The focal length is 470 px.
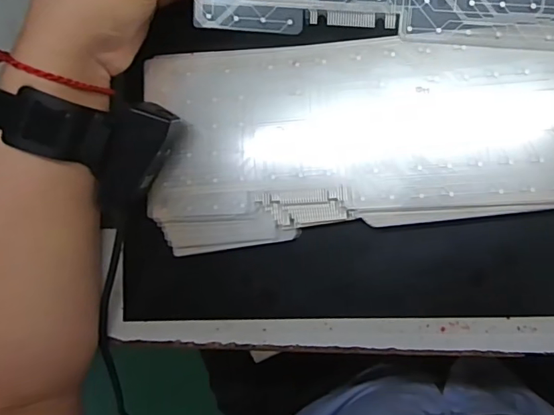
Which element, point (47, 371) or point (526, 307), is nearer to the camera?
point (526, 307)

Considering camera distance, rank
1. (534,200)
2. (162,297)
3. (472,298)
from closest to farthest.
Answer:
(534,200)
(472,298)
(162,297)

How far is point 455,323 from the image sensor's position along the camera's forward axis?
0.985 feet

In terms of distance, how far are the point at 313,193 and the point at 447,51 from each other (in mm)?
127

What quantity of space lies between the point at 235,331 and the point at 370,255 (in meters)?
0.109

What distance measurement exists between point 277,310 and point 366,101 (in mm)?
156

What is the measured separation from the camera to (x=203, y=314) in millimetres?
352

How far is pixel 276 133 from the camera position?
31.9 centimetres

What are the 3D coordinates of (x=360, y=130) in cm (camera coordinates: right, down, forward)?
(5.5, -5.0, 30.0)

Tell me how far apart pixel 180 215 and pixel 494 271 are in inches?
8.43

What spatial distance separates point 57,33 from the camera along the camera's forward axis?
28.8 cm

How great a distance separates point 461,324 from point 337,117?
0.159m

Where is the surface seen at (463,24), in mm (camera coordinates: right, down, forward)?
(118, -116, 277)

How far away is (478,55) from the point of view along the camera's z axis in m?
0.277

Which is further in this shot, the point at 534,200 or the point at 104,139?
the point at 104,139

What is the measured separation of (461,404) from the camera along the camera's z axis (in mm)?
431

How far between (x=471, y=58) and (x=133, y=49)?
224 mm

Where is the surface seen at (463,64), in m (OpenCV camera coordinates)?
(0.118, -0.091, 0.279)

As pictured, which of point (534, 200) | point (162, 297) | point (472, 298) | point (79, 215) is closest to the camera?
point (534, 200)

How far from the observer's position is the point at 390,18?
29.0 centimetres

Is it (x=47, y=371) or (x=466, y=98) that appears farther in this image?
(x=47, y=371)

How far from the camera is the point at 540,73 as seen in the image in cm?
26.6

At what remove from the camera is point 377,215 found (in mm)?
298
